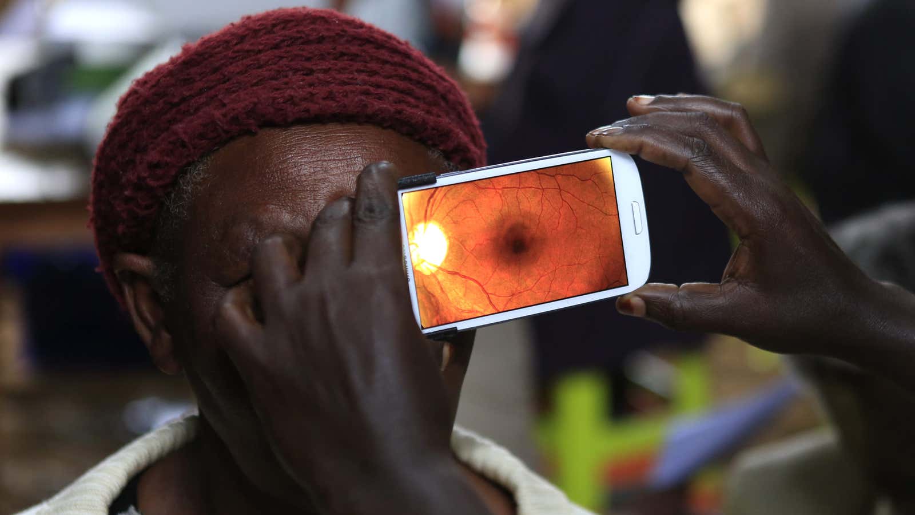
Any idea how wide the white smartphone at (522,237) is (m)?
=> 0.082 m
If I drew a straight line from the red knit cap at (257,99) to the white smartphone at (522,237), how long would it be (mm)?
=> 163 mm
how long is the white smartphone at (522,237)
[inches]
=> 5.2 in
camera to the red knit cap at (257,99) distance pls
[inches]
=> 27.9 in
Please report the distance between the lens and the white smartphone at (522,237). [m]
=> 0.708 m
